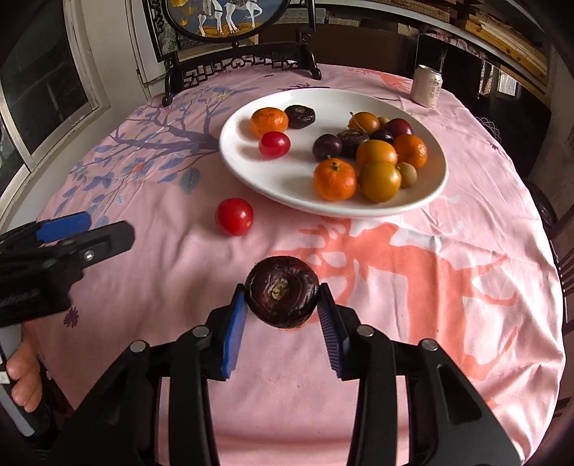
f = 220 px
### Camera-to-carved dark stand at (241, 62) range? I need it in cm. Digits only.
42.8

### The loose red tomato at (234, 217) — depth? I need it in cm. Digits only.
17.0

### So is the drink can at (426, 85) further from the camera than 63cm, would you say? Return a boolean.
false

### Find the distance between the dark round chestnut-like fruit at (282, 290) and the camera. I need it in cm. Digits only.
10.8

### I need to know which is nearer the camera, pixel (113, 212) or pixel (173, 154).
pixel (113, 212)

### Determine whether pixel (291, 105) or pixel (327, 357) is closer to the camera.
pixel (327, 357)

